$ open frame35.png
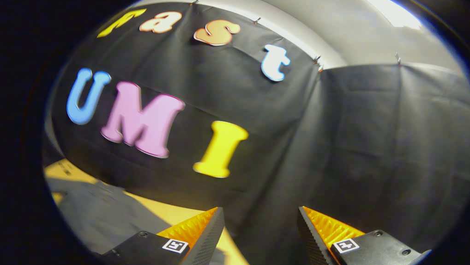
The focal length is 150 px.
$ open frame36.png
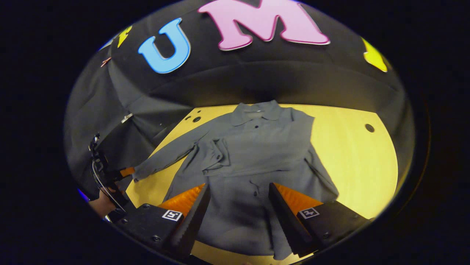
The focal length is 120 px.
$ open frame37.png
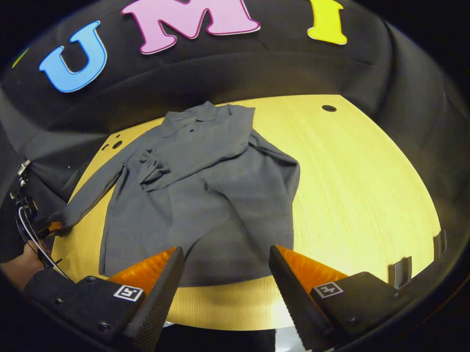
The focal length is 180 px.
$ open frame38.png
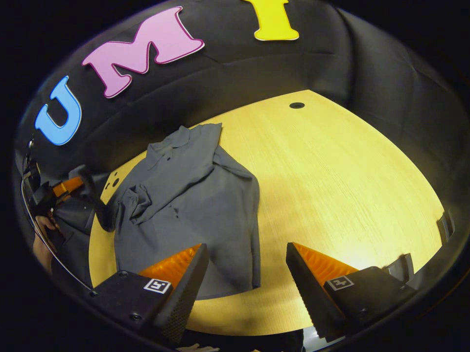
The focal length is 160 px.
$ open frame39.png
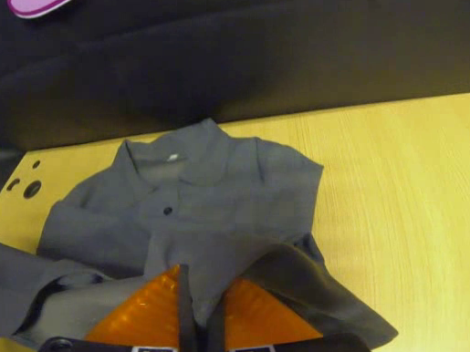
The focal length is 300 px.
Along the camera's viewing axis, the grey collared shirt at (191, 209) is 39 cm out.
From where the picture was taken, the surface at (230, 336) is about 9 cm away.
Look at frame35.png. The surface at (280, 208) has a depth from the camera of 64 cm.
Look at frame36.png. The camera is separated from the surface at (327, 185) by 18 cm.
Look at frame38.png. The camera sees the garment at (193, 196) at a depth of 34 cm.
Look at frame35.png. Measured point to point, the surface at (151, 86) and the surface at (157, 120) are 20 cm apart.
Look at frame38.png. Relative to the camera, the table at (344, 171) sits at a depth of 24 cm.
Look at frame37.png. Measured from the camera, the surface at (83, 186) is 43 cm away.
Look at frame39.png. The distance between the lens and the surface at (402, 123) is 39 cm.
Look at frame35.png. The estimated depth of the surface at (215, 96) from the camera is 68 cm.
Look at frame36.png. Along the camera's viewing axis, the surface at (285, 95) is 44 cm out.
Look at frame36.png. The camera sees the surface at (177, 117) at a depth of 77 cm.
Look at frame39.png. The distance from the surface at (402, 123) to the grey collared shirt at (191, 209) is 34 cm.
